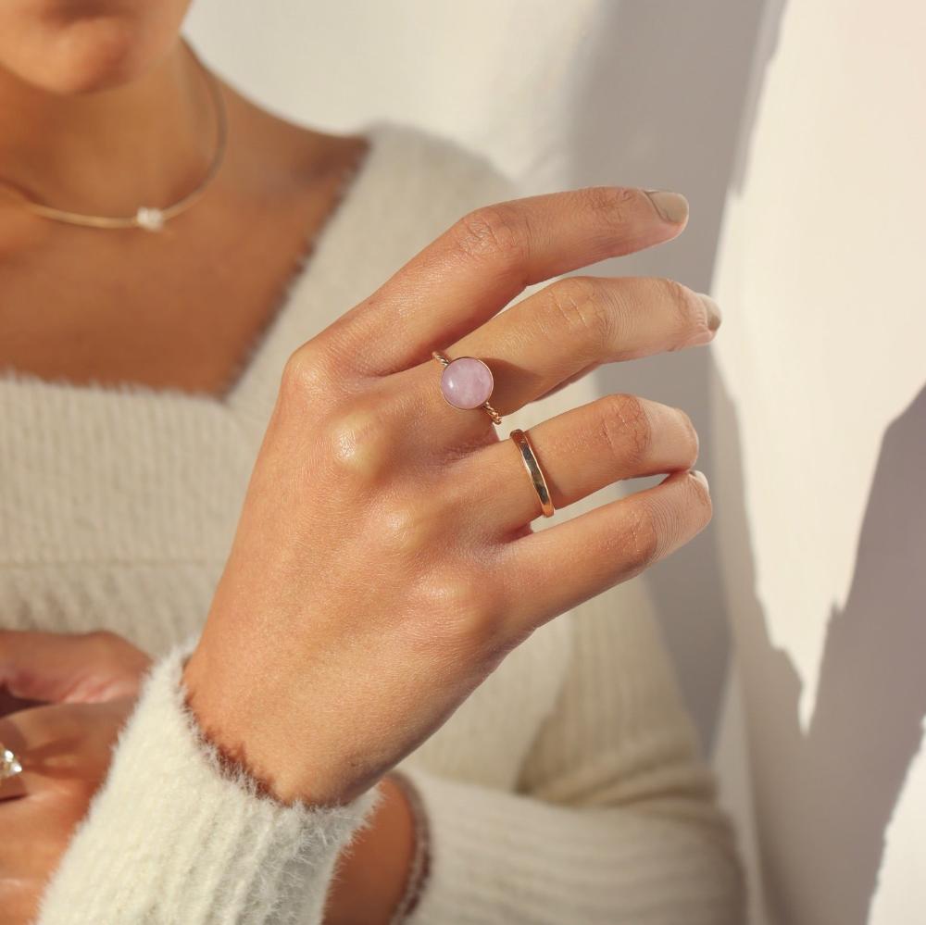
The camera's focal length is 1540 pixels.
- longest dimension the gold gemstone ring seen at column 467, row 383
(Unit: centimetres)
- 1.9 cm
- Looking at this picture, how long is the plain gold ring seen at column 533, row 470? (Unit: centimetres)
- 1.9 cm
